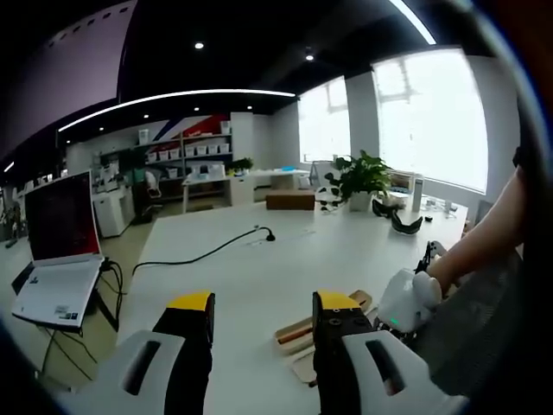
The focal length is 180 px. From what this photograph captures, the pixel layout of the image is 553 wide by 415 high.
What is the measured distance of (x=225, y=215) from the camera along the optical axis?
1.085m

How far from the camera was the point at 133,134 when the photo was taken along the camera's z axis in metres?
4.792

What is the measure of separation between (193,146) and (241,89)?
2674 millimetres

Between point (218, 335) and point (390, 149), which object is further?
point (390, 149)

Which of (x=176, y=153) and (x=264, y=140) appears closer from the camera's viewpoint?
(x=176, y=153)

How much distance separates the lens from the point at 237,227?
883mm

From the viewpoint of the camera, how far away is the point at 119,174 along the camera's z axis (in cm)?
377.7

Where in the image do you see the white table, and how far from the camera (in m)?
[259, 259], 0.590 m

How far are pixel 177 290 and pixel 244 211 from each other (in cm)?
75.8

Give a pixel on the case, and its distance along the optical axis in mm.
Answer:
(298,346), 265 mm

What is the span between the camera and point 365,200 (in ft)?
3.392

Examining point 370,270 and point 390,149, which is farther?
point 390,149

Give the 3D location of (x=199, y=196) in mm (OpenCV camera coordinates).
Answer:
(-2245, -426, 5392)

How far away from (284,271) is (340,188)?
0.748 m

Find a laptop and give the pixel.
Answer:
[60, 251]

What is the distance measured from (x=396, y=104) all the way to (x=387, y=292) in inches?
140.76

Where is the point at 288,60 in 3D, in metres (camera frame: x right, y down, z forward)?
(0.378, -3.337, 3.034)

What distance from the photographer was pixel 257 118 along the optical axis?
6431mm

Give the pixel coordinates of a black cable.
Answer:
(208,254)

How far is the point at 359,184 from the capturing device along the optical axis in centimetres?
103.1

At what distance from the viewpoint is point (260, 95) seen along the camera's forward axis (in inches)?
219.90
